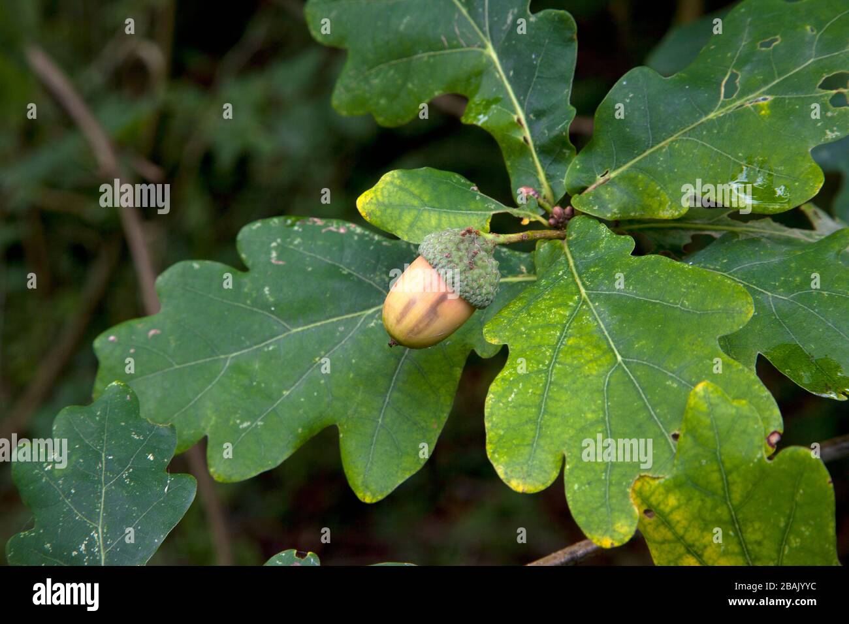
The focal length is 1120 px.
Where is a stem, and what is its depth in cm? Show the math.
Pixel: (525, 236)
Opposite edges: (481, 237), (565, 234)
Span in pixels = sqrt((565 - 481)**2 + (237 - 234)**2) = 84 px
True span ~ 1.7 cm
Depth = focal length * true span / span in pixels = 1120 * 1.7 / 84 = 22.7 cm
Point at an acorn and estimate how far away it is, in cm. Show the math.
Pixel: (441, 288)
Opposite edges: (390, 344), (486, 239)
Span in pixels = sqrt((486 - 390)**2 + (344 - 239)**2) = 142 px
True span ~ 2.7 cm
Depth = focal length * true span / span in pixels = 1120 * 2.7 / 142 = 21.3 cm
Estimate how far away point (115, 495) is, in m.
0.219
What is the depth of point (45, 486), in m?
0.218
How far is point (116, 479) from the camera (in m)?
0.219
